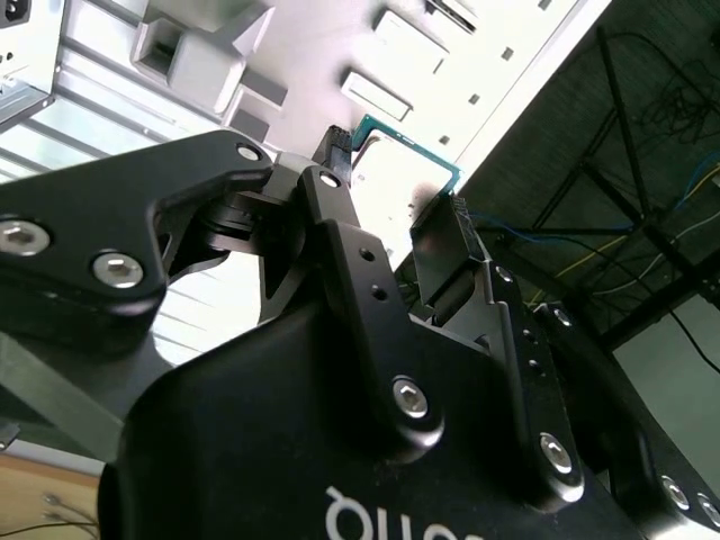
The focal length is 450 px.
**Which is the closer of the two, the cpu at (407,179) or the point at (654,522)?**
point at (654,522)

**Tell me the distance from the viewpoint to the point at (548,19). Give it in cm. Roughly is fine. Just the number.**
32

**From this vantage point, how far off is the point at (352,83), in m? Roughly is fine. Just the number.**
0.33

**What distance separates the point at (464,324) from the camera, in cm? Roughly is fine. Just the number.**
12

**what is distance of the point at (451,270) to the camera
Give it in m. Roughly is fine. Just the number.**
0.13

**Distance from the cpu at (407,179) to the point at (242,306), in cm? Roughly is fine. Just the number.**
38

